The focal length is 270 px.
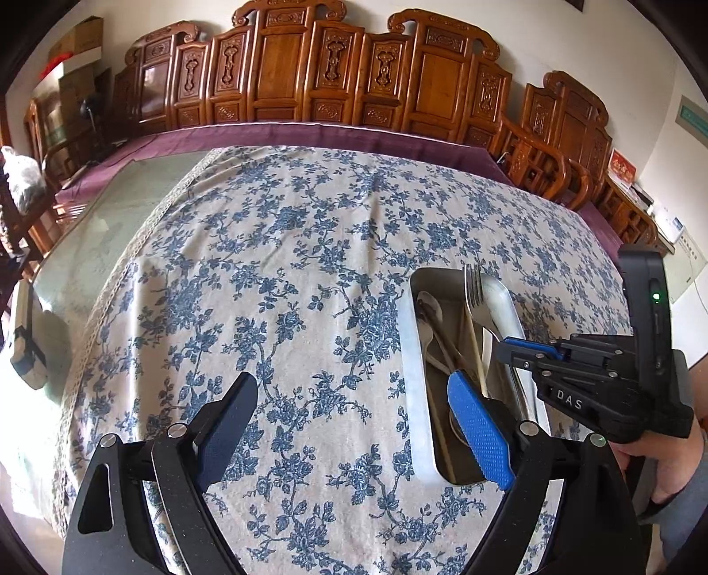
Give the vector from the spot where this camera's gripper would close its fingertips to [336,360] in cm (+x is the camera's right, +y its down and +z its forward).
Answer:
(-1.6, 2.3, 12.7)

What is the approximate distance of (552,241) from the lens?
46.2 centimetres

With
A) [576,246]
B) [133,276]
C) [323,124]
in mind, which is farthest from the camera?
[323,124]

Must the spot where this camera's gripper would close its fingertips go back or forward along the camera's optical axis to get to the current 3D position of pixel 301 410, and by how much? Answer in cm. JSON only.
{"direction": "forward", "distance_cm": 9.6}

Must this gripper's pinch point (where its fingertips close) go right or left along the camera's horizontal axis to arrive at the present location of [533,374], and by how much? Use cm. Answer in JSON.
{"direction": "right", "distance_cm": 13.4}

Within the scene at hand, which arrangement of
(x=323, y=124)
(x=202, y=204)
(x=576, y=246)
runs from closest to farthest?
(x=202, y=204), (x=576, y=246), (x=323, y=124)

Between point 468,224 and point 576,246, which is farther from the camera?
point 576,246

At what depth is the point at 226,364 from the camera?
0.240m

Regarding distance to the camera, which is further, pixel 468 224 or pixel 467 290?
pixel 468 224

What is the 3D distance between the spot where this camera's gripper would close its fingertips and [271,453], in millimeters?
135

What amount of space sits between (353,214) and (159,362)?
13.06 inches

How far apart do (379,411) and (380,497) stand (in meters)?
0.080

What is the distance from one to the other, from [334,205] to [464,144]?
102.8 cm

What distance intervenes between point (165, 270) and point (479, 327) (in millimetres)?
395

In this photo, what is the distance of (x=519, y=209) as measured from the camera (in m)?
0.514

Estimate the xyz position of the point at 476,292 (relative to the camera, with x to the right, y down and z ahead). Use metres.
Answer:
(0.145, -0.010, 0.298)

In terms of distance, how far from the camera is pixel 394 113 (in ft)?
3.199

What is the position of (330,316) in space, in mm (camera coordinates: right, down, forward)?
(-25, 16, 288)

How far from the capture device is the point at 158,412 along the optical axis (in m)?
0.194

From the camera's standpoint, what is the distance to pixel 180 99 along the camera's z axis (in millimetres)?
857

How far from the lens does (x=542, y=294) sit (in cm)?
35.6

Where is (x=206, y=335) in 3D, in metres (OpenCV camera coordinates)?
(-0.154, 0.035, 0.254)

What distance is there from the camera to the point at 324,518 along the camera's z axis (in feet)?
0.556

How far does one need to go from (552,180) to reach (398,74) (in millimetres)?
763

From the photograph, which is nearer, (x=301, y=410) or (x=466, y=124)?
(x=301, y=410)

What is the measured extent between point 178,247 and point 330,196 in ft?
0.831

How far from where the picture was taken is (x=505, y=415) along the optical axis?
8.0 cm
